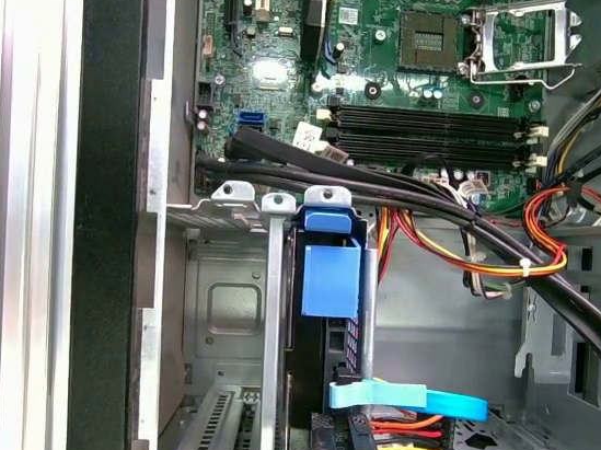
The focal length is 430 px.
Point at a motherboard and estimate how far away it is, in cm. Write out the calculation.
Position in the image: (360, 66)
Opposite edges: (196, 101), (541, 101)
Size in the image = 541 - 196 = 345 px
Actual size ≈ 24.5 cm
Distance from the camera = focal length · actual size / size in the image = 430 · 24.5 / 345 = 30.5 cm
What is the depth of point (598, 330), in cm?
21.4
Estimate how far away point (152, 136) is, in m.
0.144
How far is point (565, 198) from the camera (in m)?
0.296
